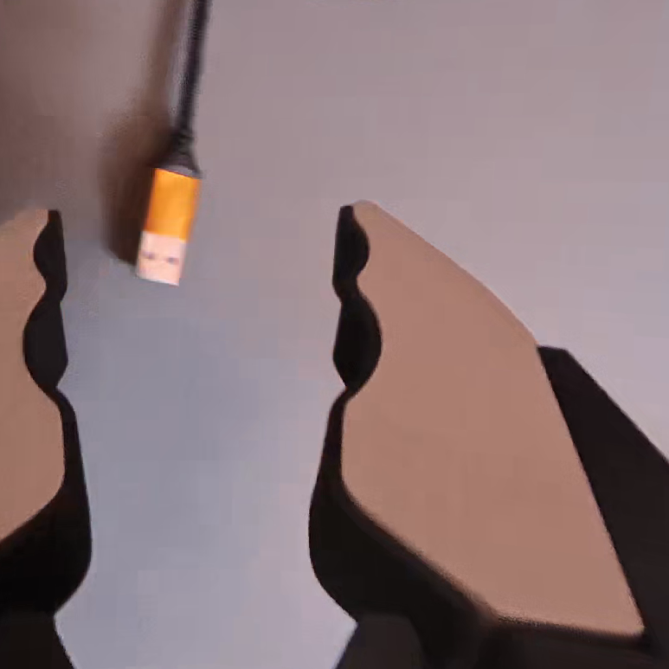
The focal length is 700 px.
The distance separating the surface at [485, 132] and the surface at [158, 48] is roughly 4 in.
The estimated depth of the surface at [485, 132] from the camera is 8 in.
The range offset of the surface at [485, 214] beyond the surface at [514, 433] is 5 in.
The depth of the surface at [158, 48] is 7 in.
The distance between the camera and the surface at [94, 395] comes out to 7 in.
The scene depth at the surface at [185, 351] is 8 in.
